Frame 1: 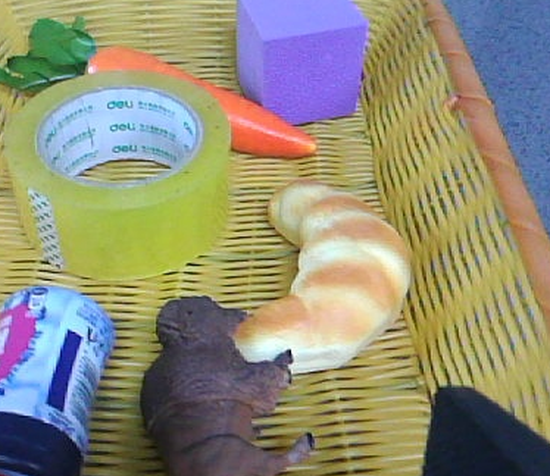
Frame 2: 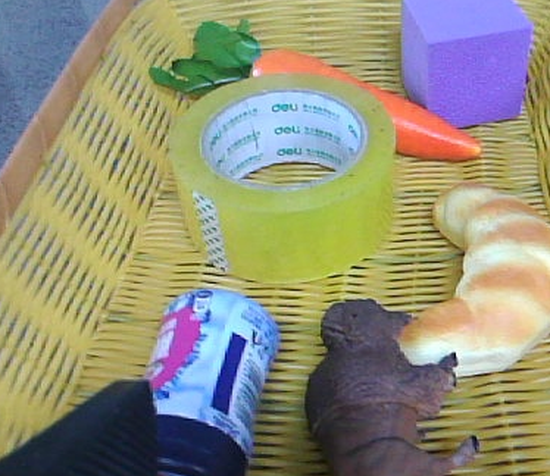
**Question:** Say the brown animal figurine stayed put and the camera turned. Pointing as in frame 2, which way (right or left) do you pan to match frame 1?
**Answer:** Right

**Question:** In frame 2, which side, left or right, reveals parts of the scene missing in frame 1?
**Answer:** Left

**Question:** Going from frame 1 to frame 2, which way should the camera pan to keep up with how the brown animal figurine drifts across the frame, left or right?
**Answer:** Right

